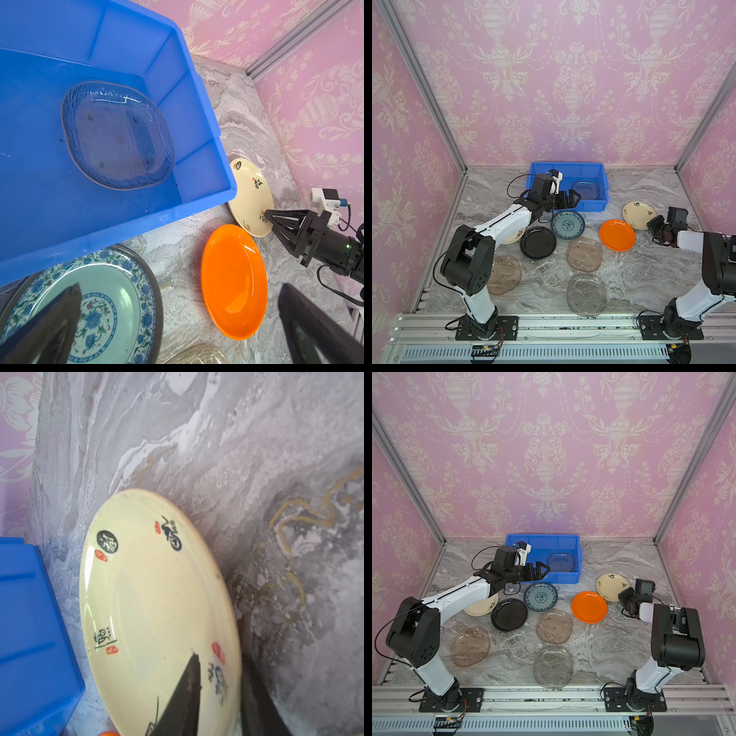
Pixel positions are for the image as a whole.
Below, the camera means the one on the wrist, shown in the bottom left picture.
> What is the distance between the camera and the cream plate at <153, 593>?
13.6cm
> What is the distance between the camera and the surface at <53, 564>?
29.6cm
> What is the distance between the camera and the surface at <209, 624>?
10.2cm
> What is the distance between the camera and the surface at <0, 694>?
21.6cm
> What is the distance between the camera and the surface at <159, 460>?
13.1cm
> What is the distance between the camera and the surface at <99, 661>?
17.4cm
